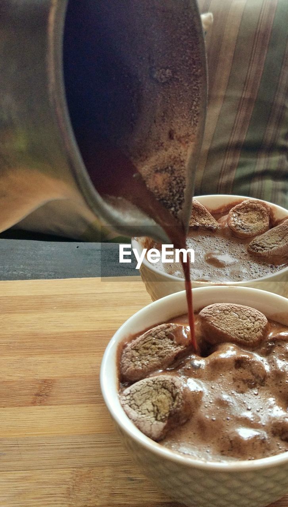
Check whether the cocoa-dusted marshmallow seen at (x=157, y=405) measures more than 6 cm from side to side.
Nope.

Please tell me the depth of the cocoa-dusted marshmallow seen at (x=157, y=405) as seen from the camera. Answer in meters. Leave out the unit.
0.322

